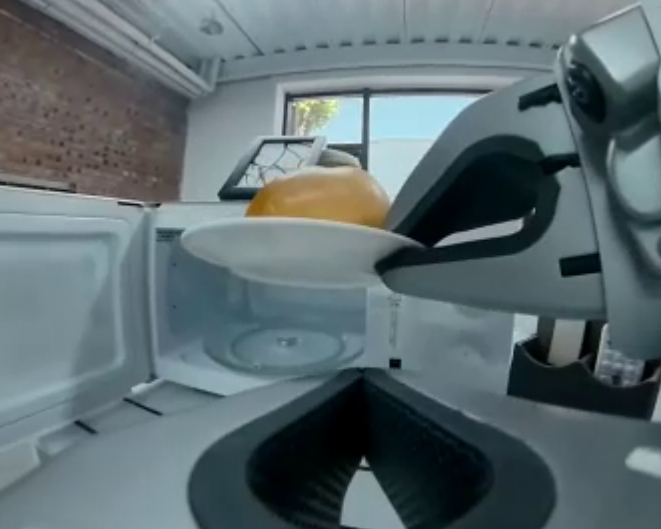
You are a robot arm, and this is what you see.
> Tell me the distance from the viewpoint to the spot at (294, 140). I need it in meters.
0.43 metres
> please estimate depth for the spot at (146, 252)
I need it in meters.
0.37 metres
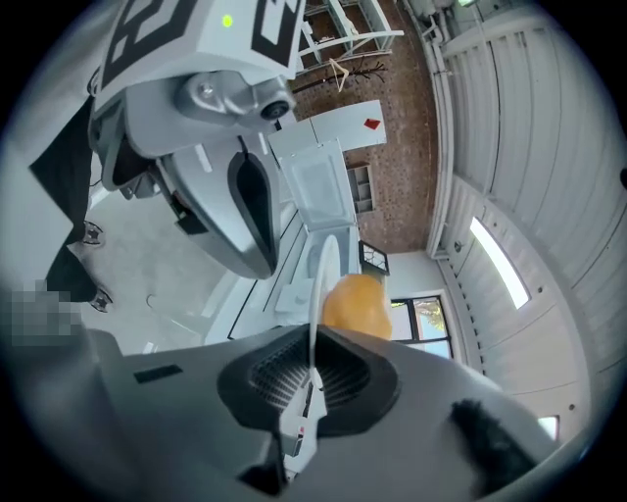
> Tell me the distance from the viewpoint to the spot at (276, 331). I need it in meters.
0.09 metres
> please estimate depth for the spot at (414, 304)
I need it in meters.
2.74 metres
